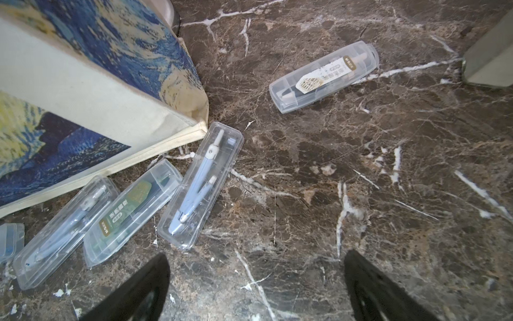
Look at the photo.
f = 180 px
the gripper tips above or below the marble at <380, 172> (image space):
Below.
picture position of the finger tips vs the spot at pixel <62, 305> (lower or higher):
Higher.
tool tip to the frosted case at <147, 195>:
7 inches.
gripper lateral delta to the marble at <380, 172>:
Right: 5 inches.
